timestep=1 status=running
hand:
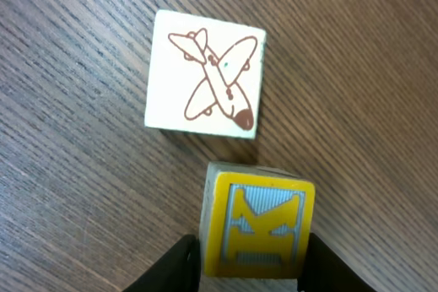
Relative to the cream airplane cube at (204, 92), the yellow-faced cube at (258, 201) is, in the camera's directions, 1.4 centimeters to the right, 2.9 centimeters down and 0.6 centimeters forward.
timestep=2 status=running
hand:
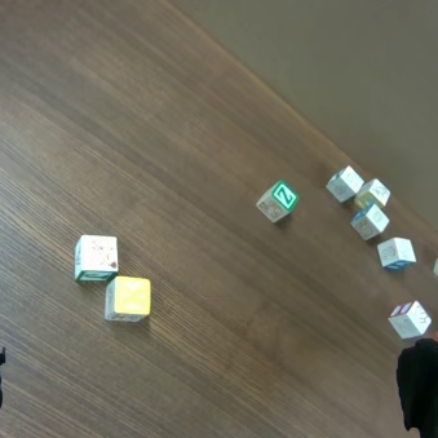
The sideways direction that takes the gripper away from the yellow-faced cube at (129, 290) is right.
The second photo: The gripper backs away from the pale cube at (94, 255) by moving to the right.
